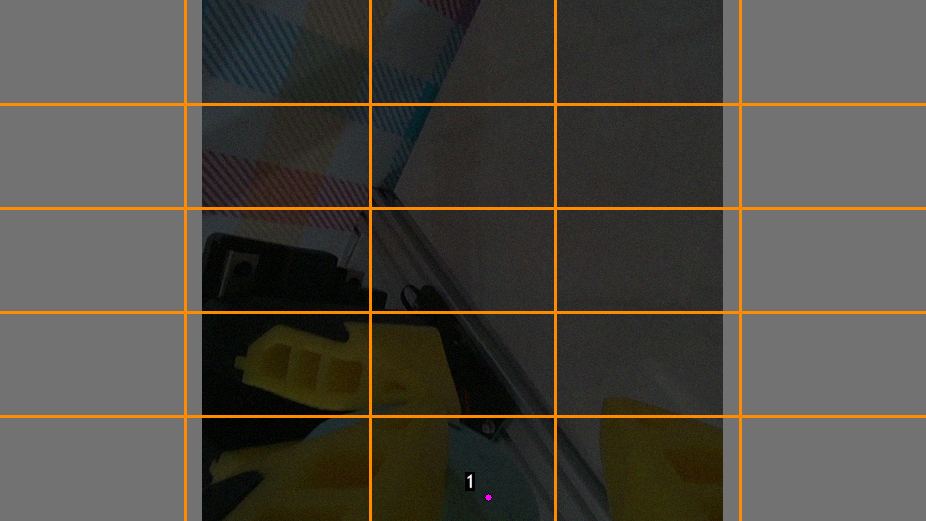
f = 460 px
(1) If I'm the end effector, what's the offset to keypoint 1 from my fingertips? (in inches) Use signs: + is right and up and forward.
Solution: [-0.3, -0.6, -0.2]
